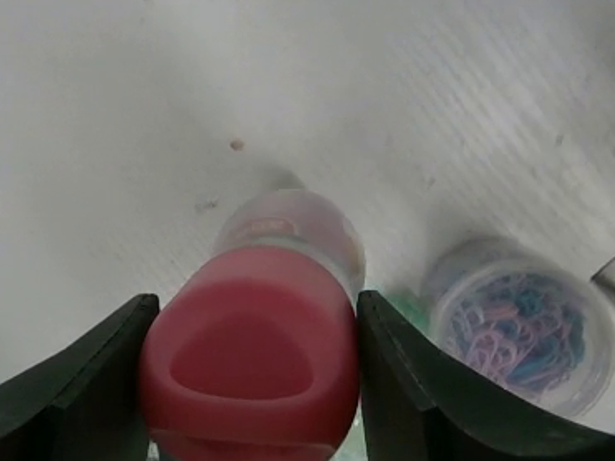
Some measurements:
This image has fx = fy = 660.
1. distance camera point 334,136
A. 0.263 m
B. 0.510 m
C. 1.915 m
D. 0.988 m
A.
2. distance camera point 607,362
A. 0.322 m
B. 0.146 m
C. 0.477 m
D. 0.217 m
D.
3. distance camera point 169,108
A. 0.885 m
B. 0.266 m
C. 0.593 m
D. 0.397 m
B.
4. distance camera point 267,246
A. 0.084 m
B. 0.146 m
B.
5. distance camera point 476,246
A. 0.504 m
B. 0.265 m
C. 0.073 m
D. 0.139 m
B.
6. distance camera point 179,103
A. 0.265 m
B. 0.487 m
A.
